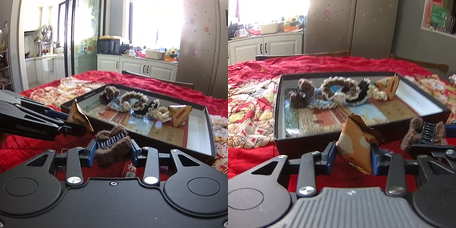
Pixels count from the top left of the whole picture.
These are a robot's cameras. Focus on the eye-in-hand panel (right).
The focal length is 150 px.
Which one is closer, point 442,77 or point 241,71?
point 241,71

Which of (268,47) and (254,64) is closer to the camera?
(254,64)

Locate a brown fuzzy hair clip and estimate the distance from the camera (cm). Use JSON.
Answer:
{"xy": [416, 128], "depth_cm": 16.8}

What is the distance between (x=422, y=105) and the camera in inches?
13.11

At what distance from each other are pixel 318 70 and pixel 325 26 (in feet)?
3.277

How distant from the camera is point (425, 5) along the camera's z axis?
1005 mm

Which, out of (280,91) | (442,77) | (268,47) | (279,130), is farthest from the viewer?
(268,47)

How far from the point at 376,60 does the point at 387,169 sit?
2.086 ft

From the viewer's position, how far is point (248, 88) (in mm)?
348

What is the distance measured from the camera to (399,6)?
1316 mm

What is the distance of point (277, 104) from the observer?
0.787ft

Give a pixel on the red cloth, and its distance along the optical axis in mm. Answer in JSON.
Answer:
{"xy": [240, 159], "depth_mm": 175}

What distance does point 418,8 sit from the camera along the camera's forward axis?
1.092 metres

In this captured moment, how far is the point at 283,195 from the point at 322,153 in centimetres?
6.2

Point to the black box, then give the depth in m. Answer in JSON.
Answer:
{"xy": [316, 141], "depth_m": 0.182}

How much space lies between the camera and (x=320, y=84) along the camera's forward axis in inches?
14.36

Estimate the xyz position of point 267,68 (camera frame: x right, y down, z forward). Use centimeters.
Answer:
(-25.3, -14.9, 45.9)

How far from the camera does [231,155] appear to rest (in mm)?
177

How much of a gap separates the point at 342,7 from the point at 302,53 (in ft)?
2.334

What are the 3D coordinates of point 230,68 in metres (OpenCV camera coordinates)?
(-0.440, -0.173, 0.466)

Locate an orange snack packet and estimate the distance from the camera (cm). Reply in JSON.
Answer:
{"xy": [356, 143], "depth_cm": 13.9}
